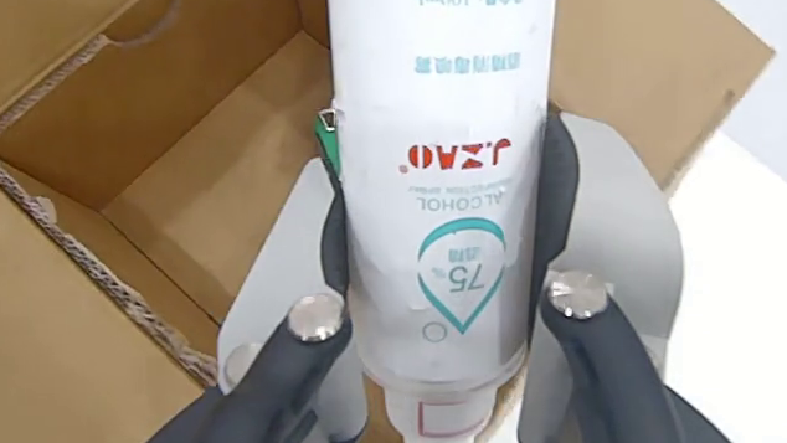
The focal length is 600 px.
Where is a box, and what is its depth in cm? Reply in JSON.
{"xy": [60, 76], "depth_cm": 32.1}
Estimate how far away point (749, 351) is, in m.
0.482
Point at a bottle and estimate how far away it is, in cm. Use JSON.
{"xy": [440, 104], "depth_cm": 9.7}
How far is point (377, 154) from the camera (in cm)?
10.4
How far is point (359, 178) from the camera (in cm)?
10.8
